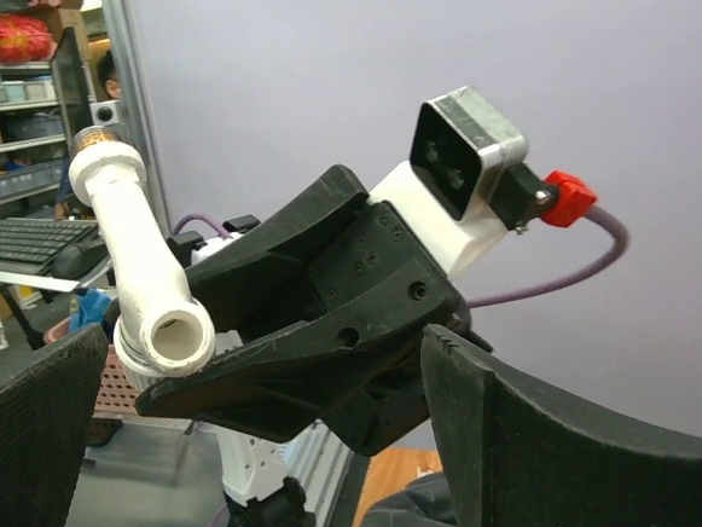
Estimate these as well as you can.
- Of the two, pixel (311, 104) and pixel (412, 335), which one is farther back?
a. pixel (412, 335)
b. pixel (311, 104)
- b
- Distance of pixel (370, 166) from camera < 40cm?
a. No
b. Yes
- a
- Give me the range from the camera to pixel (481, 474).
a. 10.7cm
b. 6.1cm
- a
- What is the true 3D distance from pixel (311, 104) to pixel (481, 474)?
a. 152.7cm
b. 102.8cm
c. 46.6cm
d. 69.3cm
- d
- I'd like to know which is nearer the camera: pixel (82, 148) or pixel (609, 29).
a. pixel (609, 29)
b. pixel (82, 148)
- b
